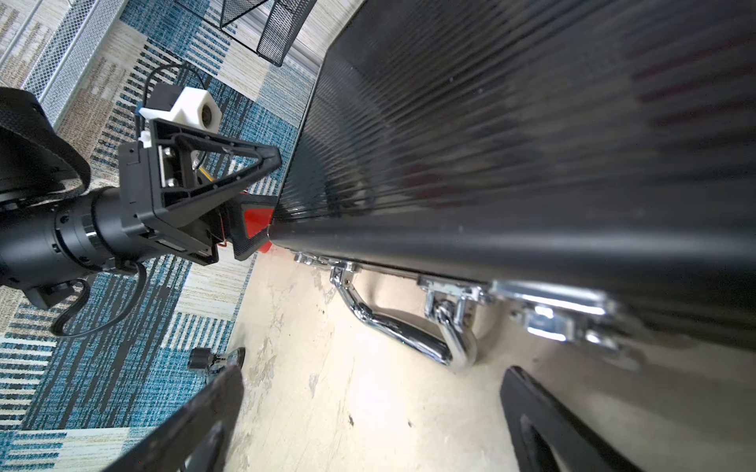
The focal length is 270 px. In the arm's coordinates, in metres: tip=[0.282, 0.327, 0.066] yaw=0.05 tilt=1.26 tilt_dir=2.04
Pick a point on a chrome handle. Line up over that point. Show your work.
Chrome handle: pixel (408, 339)
Going straight down, the gripper lands at: (469, 395)
Offset right in the picture ≈ -0.026 m
Offset up in the picture ≈ 0.026 m
Picture right, in the arm's axes = (cos(yaw), sin(yaw)) = (cos(0.05), sin(0.05)) = (0.999, 0.050)
Picture up, in the arm's axes = (-sin(yaw), cos(yaw)) = (-0.050, 0.999)
Move = offset right × picture right + offset up × picture up = -0.026 × (0.999, 0.050) + 0.026 × (-0.050, 0.999) = (-0.027, 0.025) m
Goal = tip + move = (0.282, 0.327) + (-0.027, 0.025) = (0.255, 0.352) m
Distance to move = √((-0.027)² + 0.025²) = 0.037 m
Already lined up (within 0.02 m)? 0.037 ≥ 0.02, so no
